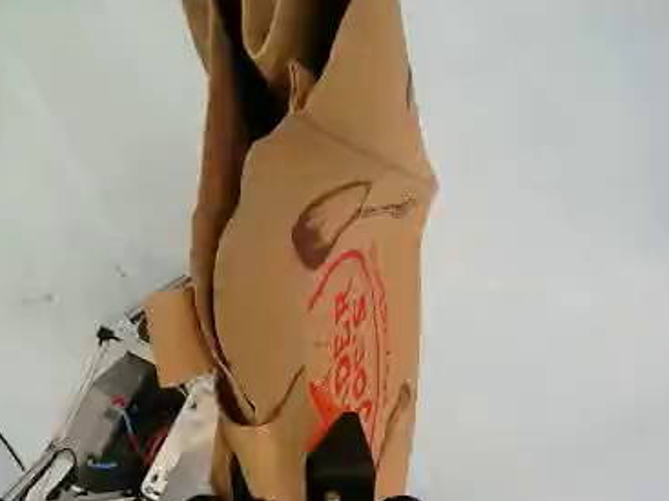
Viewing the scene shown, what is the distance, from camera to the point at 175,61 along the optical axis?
113.1 cm

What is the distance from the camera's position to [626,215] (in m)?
1.24

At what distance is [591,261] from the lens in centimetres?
125.3

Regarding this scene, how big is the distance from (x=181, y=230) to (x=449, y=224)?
28.71 inches

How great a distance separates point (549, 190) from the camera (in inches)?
48.02

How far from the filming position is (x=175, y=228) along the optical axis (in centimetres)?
119.4

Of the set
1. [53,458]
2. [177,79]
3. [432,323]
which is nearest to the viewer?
[53,458]

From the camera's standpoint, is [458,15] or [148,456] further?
[458,15]

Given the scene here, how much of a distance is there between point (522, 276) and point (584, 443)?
0.59 m

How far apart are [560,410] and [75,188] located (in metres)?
1.54

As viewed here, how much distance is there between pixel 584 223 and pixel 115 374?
1207 millimetres

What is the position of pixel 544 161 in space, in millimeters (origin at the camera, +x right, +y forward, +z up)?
(531, 1208, 220)

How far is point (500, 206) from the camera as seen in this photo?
48.10 inches

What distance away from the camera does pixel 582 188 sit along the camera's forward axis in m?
1.22

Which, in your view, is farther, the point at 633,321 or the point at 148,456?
the point at 633,321

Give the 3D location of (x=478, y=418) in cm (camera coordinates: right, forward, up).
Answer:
(44.3, 131.3, -51.8)

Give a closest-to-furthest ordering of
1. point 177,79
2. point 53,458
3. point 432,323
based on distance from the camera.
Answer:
point 53,458 < point 177,79 < point 432,323

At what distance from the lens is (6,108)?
1.12 m

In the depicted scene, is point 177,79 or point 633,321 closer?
point 177,79

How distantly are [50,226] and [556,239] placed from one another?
4.559 feet

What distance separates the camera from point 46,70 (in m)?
1.12

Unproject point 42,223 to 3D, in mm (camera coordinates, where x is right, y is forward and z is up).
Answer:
(-811, 1172, 77)

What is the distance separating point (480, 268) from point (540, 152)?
0.32 meters
